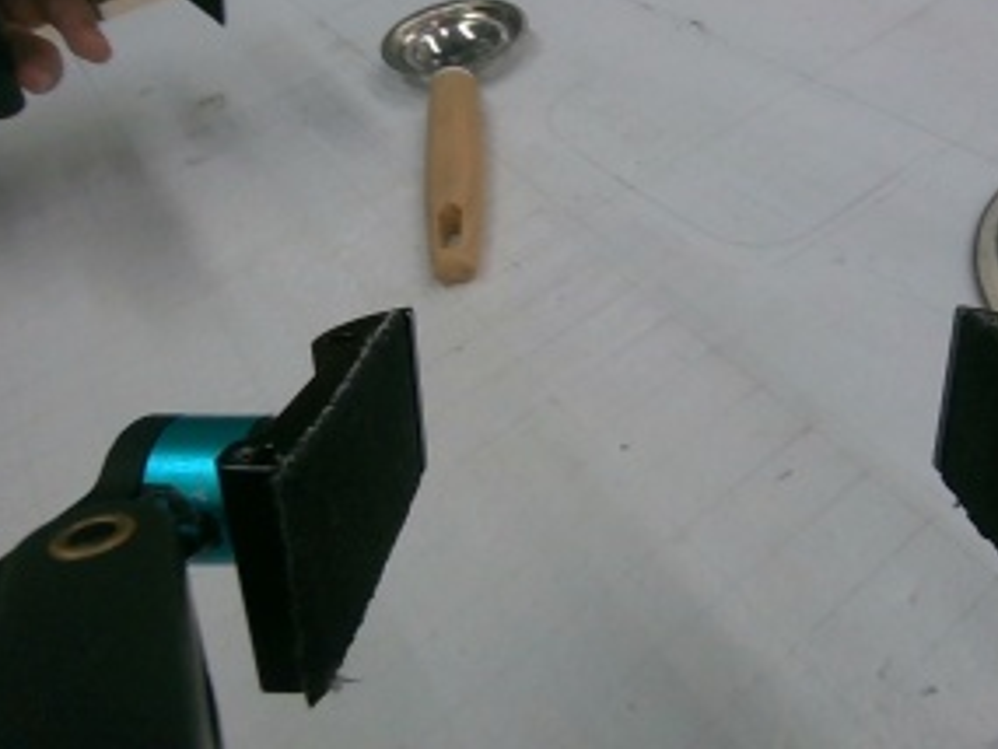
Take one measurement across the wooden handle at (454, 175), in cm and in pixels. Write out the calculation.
True size ≈ 2.1 cm
Edge pixels: (428, 175), (484, 175)
Apparent size = 484 − 428 = 56 px
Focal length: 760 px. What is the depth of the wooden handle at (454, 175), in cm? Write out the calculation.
Depth = focal length × true size ÷ apparent size = 760 × 2.1 ÷ 56 = 28.5 cm
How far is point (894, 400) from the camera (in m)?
0.21
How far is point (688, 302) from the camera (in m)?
0.25
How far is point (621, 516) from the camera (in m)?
0.20
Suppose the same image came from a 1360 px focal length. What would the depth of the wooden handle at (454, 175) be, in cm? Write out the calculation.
Depth = focal length × true size ÷ apparent size = 1360 × 2.1 ÷ 56 = 51.0 cm
